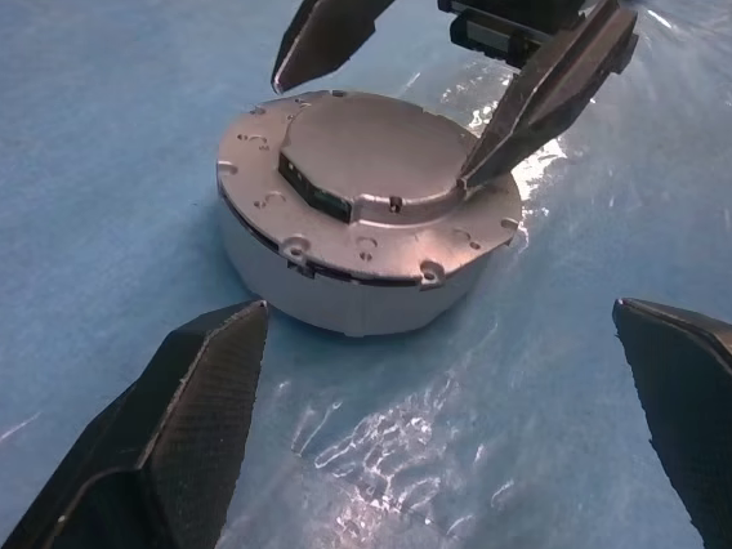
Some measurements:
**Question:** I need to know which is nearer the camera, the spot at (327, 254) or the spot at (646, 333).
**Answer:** the spot at (646, 333)

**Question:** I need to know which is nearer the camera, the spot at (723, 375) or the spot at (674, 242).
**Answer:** the spot at (723, 375)

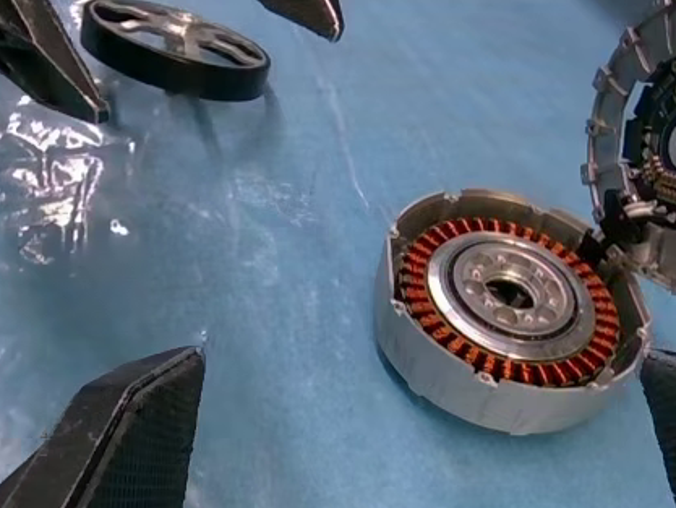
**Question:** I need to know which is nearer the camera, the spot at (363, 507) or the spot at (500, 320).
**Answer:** the spot at (363, 507)

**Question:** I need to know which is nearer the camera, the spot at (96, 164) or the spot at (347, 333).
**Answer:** the spot at (347, 333)

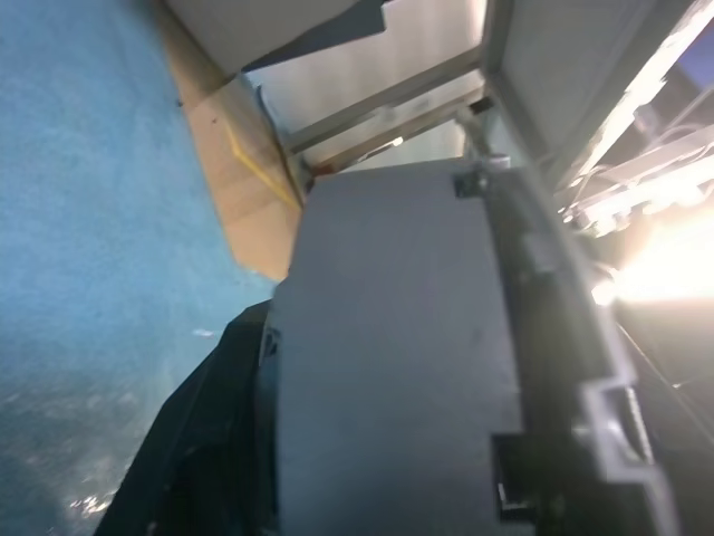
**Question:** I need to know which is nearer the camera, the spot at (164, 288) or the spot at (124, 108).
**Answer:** the spot at (164, 288)

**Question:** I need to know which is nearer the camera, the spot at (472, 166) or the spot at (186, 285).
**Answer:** the spot at (472, 166)

